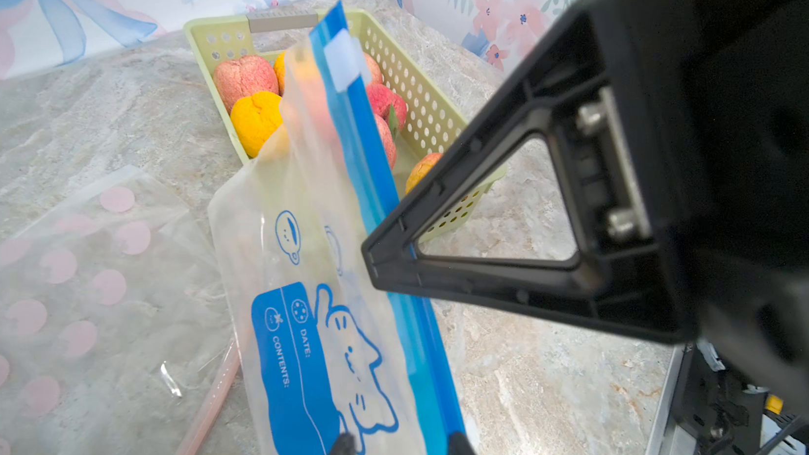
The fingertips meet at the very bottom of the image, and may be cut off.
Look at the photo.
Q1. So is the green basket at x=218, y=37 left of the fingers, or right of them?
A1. Left.

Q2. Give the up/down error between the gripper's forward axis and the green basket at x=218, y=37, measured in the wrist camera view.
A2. 0.125 metres up.

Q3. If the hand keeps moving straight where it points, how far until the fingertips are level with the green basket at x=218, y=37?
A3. Approximately 0.346 metres.

